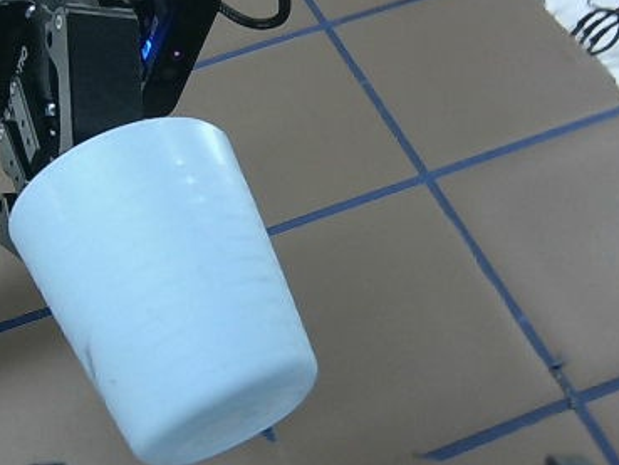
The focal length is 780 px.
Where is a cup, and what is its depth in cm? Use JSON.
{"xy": [141, 239], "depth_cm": 21.3}
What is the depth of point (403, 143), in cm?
78.7
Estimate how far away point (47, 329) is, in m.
0.686
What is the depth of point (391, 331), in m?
0.664
